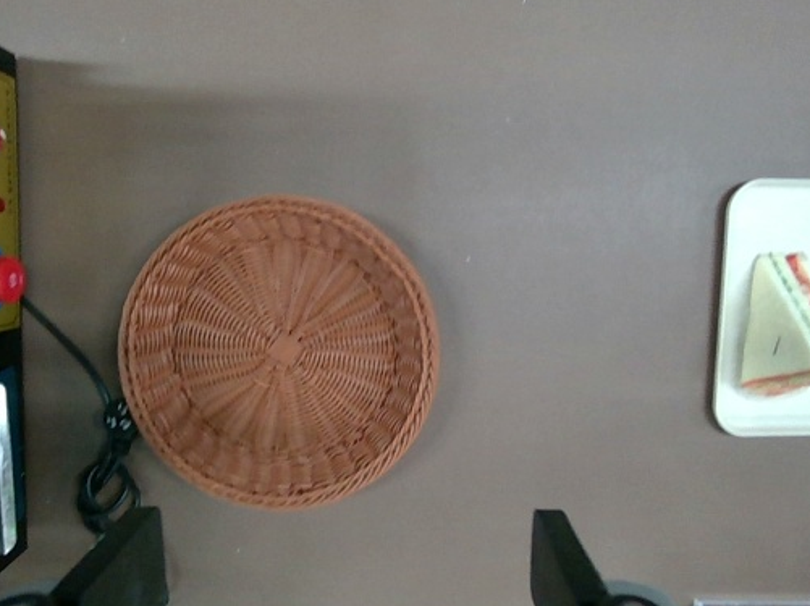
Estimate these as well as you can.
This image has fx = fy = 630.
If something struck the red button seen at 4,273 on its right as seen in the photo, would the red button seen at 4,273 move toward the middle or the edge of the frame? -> The edge.
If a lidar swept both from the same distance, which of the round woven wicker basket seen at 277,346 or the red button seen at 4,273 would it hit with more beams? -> The round woven wicker basket.
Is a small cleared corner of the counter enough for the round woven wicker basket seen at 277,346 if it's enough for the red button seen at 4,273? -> No.
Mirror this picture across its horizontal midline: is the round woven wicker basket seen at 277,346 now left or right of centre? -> Left.
